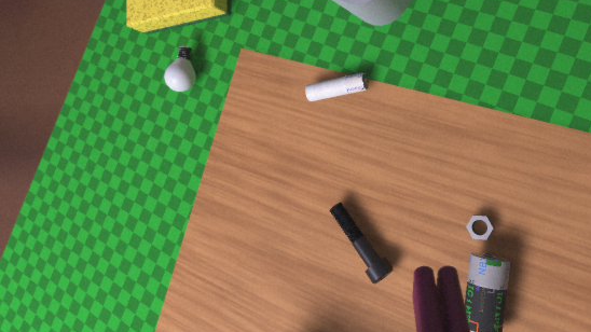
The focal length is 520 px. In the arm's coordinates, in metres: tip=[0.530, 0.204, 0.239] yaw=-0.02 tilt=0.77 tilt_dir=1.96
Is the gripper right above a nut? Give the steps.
Nut: pixel (475, 233)
Spot straight below the gripper: (512, 230)
Offset right in the image: about -0.024 m
Offset up in the image: about -0.001 m
Image right, in the arm's axes = (cos(yaw), sin(yaw)) = (cos(-0.02), sin(-0.02)) = (1.000, -0.020)
Image up, in the arm's axes = (-sin(yaw), cos(yaw)) = (0.020, 1.000)
Move = offset right * image right + offset up * image up = -0.024 * (1.000, -0.020) + (-0.001) * (0.020, 1.000) = (-0.024, -0.001) m
Target = tip + move = (0.530, 0.204) + (-0.024, -0.001) = (0.506, 0.203) m
Length of the move = sqrt((-0.024)^2 + (-0.001)^2) = 0.024 m
Lined up (within 0.02 m)? 0.024 >= 0.02, so no
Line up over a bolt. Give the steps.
Bolt: pixel (361, 245)
Spot straight below the gripper: (512, 230)
Offset right in the image: about -0.106 m
Offset up in the image: about -0.011 m
Image right, in the arm's axes = (cos(yaw), sin(yaw)) = (cos(-0.02), sin(-0.02)) = (1.000, -0.020)
Image up, in the arm's axes = (-sin(yaw), cos(yaw)) = (0.020, 1.000)
Move = offset right * image right + offset up * image up = -0.106 * (1.000, -0.020) + (-0.011) * (0.020, 1.000) = (-0.106, -0.009) m
Target = tip + move = (0.530, 0.204) + (-0.106, -0.009) = (0.424, 0.195) m
Length of the move = sqrt((-0.106)^2 + (-0.009)^2) = 0.106 m
Lined up to begin with (within 0.02 m)? 0.106 >= 0.02, so no
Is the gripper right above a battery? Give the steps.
Battery: pixel (486, 294)
Spot straight below the gripper: (512, 230)
Offset right in the image: about -0.015 m
Offset up in the image: about -0.039 m
Image right, in the arm's axes = (cos(yaw), sin(yaw)) = (cos(-0.02), sin(-0.02)) = (1.000, -0.020)
Image up, in the arm's axes = (-sin(yaw), cos(yaw)) = (0.020, 1.000)
Move = offset right * image right + offset up * image up = -0.015 * (1.000, -0.020) + (-0.039) * (0.020, 1.000) = (-0.016, -0.039) m
Target = tip + move = (0.530, 0.204) + (-0.016, -0.039) = (0.514, 0.165) m
Length of the move = sqrt((-0.016)^2 + (-0.039)^2) = 0.042 m
Lined up (within 0.02 m)? 0.042 >= 0.02, so no
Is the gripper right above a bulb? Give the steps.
Bulb: pixel (181, 71)
Spot straight below the gripper: (512, 230)
Offset right in the image: about -0.273 m
Offset up in the image: about 0.137 m
Image right, in the arm's axes = (cos(yaw), sin(yaw)) = (cos(-0.02), sin(-0.02)) = (1.000, -0.020)
Image up, in the arm's axes = (-sin(yaw), cos(yaw)) = (0.020, 1.000)
Move = offset right * image right + offset up * image up = -0.273 * (1.000, -0.020) + 0.137 * (0.020, 1.000) = (-0.270, 0.142) m
Target = tip + move = (0.530, 0.204) + (-0.270, 0.142) = (0.260, 0.346) m
Length of the move = sqrt((-0.270)^2 + 0.142^2) = 0.305 m
Lined up (within 0.02 m)? 0.305 >= 0.02, so no
